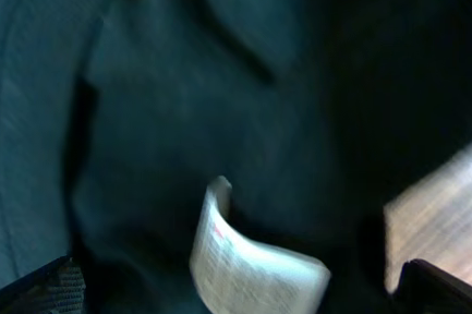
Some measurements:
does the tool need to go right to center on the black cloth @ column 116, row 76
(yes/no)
no

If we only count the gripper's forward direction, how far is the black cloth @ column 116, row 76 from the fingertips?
7 centimeters

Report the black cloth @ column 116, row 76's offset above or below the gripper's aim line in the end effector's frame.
up 4 centimeters

